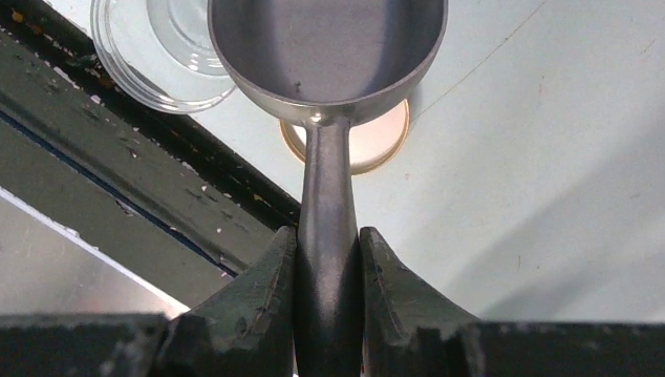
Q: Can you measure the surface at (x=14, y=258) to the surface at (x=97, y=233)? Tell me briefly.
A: Around 9.0 centimetres.
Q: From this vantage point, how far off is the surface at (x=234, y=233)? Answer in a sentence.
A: It's about 35.9 centimetres away.
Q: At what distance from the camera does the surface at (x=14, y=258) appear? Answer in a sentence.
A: The camera is 38.7 centimetres from the surface at (x=14, y=258).
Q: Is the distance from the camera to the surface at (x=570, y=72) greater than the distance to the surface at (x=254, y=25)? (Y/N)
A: Y
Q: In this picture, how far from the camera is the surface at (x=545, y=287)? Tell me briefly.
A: About 36.6 centimetres.
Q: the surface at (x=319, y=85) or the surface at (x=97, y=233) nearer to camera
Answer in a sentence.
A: I'd say the surface at (x=319, y=85).
